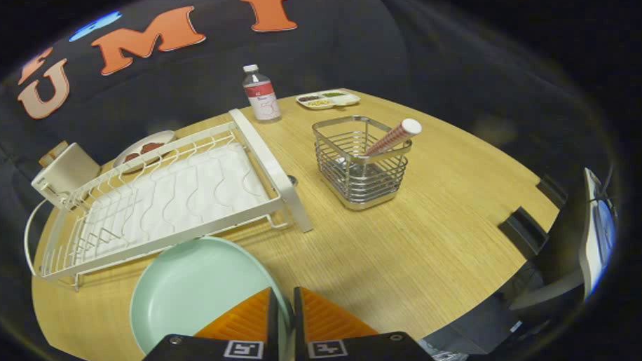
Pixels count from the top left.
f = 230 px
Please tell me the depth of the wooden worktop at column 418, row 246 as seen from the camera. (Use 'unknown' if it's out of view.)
221mm
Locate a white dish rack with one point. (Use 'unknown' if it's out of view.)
column 173, row 196
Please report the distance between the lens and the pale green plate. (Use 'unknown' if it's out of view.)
164mm
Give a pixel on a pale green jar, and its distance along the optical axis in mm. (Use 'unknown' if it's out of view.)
unknown
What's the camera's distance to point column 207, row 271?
179mm
